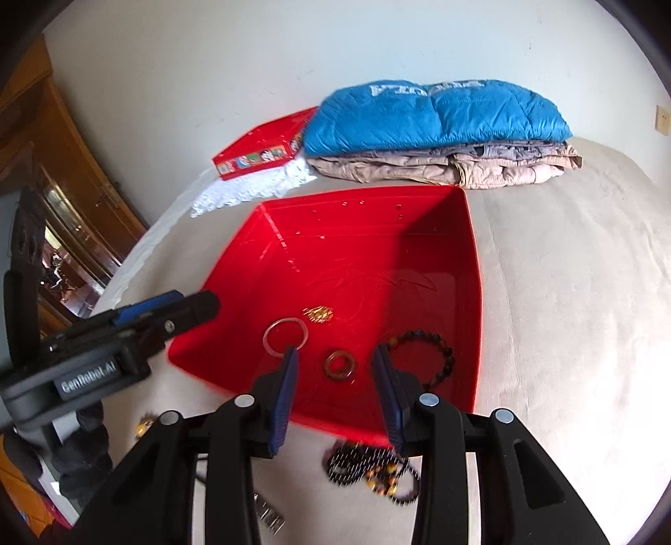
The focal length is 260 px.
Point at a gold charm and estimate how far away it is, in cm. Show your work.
Pixel: (318, 315)
Edges: (306, 317), (332, 311)
Span in the image = √((332 − 306)² + (317 − 311)²) = 27 px
True span ≈ 2.8 cm
Depth = focal length × true span ÷ span in the image = 260 × 2.8 ÷ 27 = 27.0 cm
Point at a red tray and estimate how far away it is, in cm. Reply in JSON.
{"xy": [390, 258], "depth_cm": 28.2}
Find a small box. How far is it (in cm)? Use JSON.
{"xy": [273, 142], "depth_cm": 46.9}
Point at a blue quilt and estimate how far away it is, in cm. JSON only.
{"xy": [388, 114], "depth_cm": 34.2}
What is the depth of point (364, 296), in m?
0.26
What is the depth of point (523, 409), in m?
0.14
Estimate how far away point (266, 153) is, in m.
0.49
